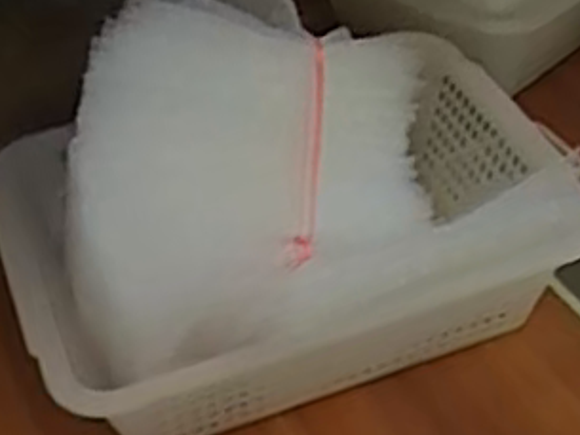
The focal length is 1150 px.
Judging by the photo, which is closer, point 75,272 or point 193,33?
point 75,272

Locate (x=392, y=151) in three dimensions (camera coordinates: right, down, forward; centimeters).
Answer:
(6.1, -4.0, 68.1)

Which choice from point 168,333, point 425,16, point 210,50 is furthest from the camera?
point 425,16

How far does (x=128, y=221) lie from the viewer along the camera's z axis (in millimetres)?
641

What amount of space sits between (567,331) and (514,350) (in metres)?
0.037

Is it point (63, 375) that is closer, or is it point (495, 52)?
point (63, 375)

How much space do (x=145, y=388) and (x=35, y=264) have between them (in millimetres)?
129

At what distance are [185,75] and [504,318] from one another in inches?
10.09

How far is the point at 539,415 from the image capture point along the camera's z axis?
2.345ft

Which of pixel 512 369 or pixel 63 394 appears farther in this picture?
pixel 512 369

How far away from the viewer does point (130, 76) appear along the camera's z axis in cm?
68.3

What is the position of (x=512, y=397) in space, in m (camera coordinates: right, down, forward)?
(0.141, 0.114, 0.725)

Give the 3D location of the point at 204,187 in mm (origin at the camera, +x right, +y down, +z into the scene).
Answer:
(-49, -17, 653)

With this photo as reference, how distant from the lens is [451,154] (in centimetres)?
87.9

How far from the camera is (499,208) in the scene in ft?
2.131

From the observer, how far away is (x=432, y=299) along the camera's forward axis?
0.648 metres

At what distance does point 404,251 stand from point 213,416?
0.513 ft

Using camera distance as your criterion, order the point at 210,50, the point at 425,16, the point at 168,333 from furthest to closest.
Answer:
1. the point at 425,16
2. the point at 210,50
3. the point at 168,333

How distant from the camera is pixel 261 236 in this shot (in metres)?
0.645

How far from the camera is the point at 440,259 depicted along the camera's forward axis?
64.6 cm

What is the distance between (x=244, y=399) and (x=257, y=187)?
12.8 cm

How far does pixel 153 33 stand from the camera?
0.694m

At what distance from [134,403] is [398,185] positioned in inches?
7.74
